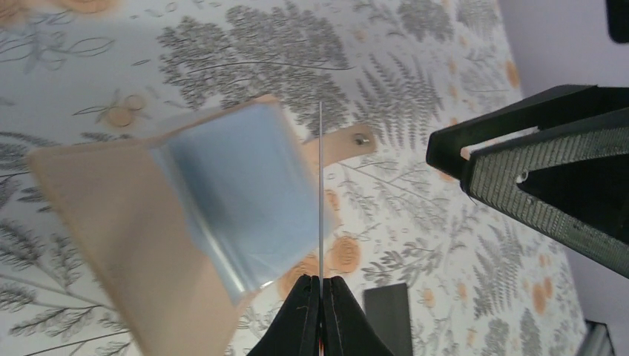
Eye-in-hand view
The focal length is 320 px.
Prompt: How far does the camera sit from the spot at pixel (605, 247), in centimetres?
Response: From the lens, the spot at pixel (605, 247) is about 10.3cm away.

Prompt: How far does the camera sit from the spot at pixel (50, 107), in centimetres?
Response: From the lens, the spot at pixel (50, 107) is about 14.4cm away.

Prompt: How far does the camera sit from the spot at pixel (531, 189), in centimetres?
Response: From the lens, the spot at pixel (531, 189) is about 14.5cm away.

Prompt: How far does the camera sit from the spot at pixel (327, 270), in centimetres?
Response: From the lens, the spot at pixel (327, 270) is about 22.2cm away.

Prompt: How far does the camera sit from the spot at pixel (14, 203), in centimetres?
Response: From the lens, the spot at pixel (14, 203) is about 13.1cm away.

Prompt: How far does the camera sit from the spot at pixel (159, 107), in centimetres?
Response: From the lens, the spot at pixel (159, 107) is about 17.3cm away.

